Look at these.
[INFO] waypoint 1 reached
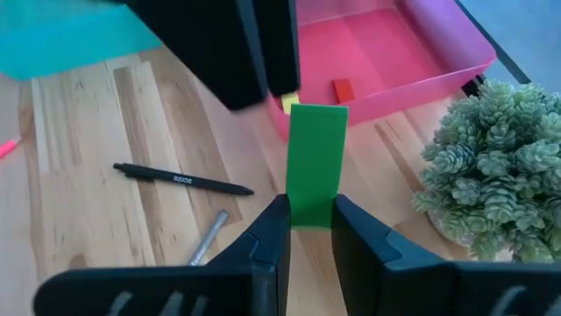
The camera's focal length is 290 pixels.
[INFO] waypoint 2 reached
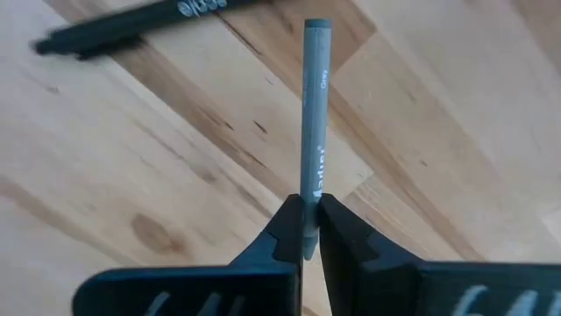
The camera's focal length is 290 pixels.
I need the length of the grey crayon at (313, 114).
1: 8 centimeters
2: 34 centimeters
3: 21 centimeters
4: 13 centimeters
1
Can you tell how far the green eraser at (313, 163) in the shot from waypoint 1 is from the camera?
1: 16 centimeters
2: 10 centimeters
2
